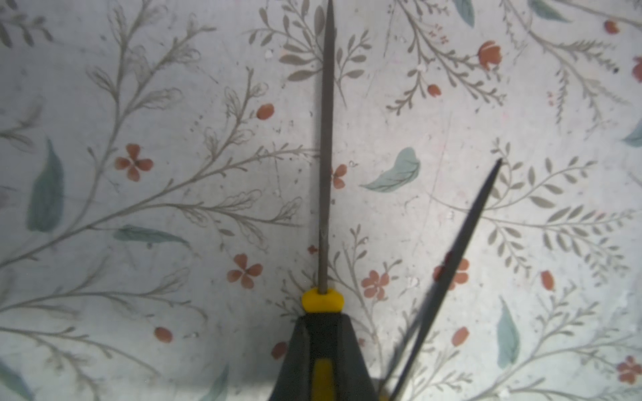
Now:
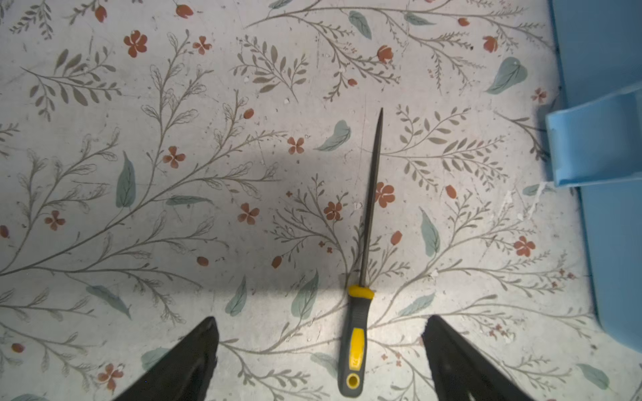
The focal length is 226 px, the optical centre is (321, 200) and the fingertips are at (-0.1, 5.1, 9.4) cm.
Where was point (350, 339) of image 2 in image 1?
out of view
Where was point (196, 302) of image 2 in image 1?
[146, 395]
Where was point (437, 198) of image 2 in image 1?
[526, 287]
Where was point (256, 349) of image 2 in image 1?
out of view
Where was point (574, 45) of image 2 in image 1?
out of view
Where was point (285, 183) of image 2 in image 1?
[308, 233]
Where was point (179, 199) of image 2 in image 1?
[135, 232]
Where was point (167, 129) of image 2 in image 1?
[128, 114]
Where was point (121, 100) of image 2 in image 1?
[51, 51]
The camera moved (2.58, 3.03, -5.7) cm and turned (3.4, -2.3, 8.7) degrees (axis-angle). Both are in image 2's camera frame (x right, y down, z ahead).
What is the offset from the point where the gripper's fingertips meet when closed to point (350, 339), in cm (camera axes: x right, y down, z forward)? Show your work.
In image 1: out of view, so can't triangulate
Depth ≈ 13.9 cm
Right of the camera ≈ 1.8 cm
Down from the camera ≈ 8.0 cm
From the fingertips = (right, down, depth) − fingertips = (1.8, 8.0, 13.9) − (-0.1, 5.1, 9.4) = (1.9, 2.9, 4.5) cm
Between the fingers? no
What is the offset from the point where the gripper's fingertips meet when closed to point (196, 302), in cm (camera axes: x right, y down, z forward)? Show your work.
In image 1: (146, 395)
Lens distortion: small
Without the rotation = (146, 395) rotated by (-3.4, 2.3, -8.7) degrees = (183, 439)
Shift in y = 439 − 302 = 137 px
Pixels from centre = 439 − 200 = 239 px
Depth = (focal length × move down − pixels from centre × move ahead) ÷ shift = (226 × 3.03 − 239 × (-5.7)) ÷ 137 = (684.78 − (-1362.3)) ÷ 137 = 2047.08 ÷ 137 = 14.9 cm
Right of the camera ≈ -8.3 cm
Down from the camera ≈ 6.3 cm
From the fingertips = (right, down, depth) − fingertips = (-8.3, 6.3, 14.9) − (-0.1, 5.1, 9.4) = (-8.2, 1.2, 5.5) cm
Between the fingers? no
